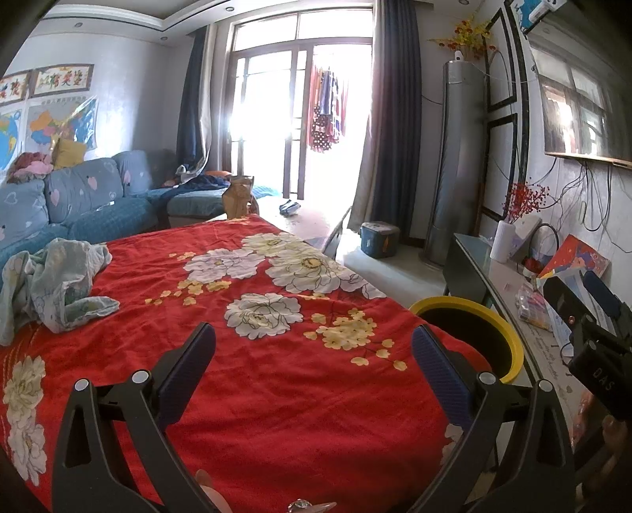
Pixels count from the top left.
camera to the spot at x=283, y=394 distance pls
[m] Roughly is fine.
0.21
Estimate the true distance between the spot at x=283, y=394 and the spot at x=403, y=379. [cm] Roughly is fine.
13
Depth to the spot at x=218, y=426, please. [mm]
166
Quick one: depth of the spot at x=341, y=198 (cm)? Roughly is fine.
274
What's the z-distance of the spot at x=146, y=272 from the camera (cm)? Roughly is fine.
40
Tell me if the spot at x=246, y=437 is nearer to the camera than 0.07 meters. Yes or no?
no
